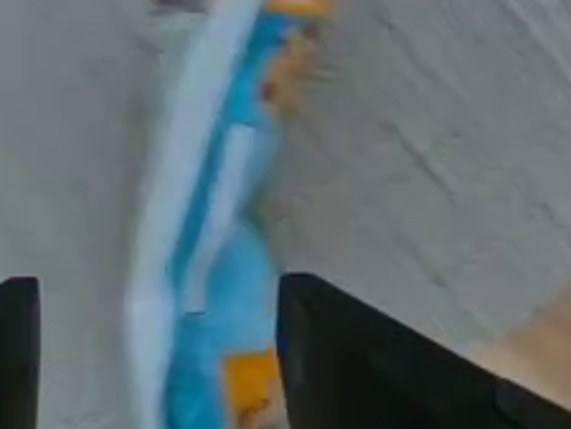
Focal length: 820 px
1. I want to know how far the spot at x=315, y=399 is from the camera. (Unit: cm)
9.6 cm
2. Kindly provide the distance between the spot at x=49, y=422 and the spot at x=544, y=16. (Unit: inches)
6.1 in
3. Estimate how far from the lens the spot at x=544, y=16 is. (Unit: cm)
20.7 cm
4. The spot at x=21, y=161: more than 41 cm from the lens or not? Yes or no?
No
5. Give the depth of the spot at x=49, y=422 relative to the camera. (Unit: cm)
20.3 cm
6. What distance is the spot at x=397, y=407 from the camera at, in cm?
7.8 cm
